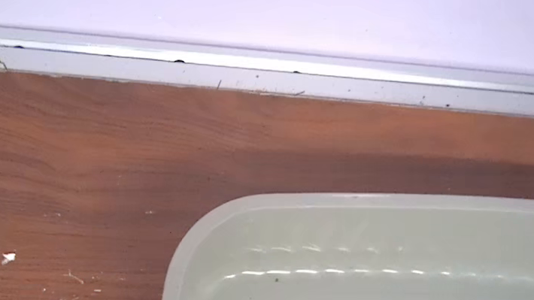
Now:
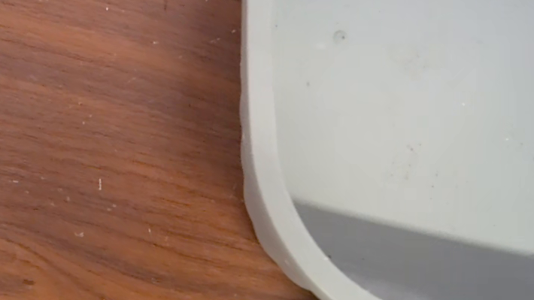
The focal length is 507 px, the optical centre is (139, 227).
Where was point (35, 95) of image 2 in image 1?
out of view
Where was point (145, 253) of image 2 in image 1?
out of view
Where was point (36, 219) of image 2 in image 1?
out of view
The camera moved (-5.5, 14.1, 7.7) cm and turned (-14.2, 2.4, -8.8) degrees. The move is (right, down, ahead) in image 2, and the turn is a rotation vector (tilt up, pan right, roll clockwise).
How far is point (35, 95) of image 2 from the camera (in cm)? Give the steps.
Match in image 1: out of view, so can't triangulate
Depth ≈ 22.0 cm
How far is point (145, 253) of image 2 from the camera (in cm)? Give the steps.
Match in image 1: out of view, so can't triangulate
Depth ≈ 21.5 cm
